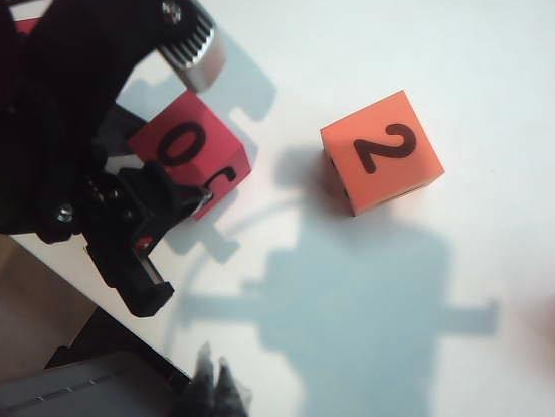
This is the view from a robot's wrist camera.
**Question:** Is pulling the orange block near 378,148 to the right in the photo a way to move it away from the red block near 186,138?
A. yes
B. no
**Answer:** A.

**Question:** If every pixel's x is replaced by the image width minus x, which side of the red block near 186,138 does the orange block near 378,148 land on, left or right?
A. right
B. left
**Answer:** B.

